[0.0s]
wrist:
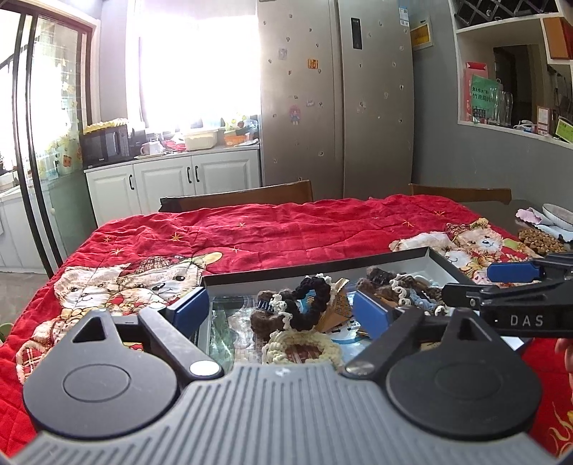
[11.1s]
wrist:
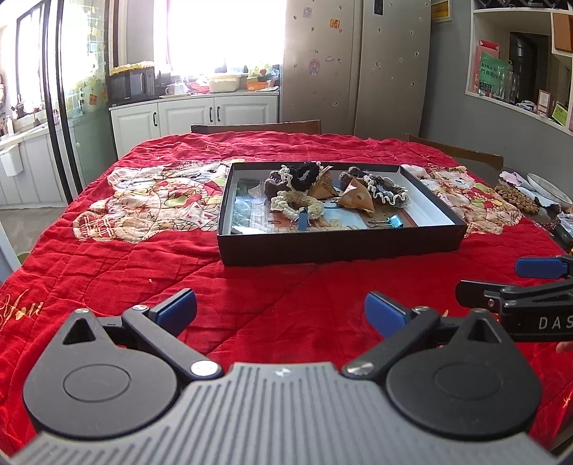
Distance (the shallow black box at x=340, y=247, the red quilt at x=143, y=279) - 22.2 centimeters
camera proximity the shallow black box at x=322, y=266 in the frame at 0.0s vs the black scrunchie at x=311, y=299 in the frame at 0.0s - the black scrunchie
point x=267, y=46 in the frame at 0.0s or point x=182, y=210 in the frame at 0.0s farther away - point x=267, y=46 in the frame at 0.0s
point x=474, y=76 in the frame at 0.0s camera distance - 88.1 centimeters
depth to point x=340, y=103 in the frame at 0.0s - 131.9 centimeters
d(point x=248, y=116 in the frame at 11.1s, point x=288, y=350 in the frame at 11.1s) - 185.0 centimeters
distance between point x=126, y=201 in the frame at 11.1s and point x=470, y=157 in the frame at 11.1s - 113.6 centimeters
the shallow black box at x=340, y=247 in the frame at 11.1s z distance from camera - 28.8 centimeters
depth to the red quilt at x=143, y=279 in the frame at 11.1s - 26.2 centimeters
